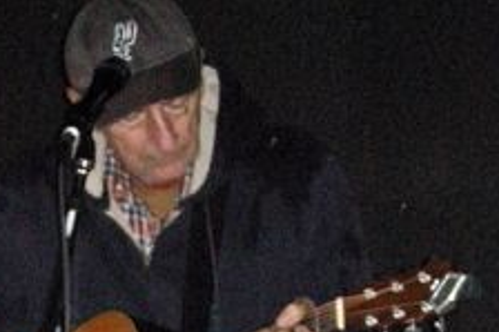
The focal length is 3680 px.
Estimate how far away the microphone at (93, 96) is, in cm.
433.8
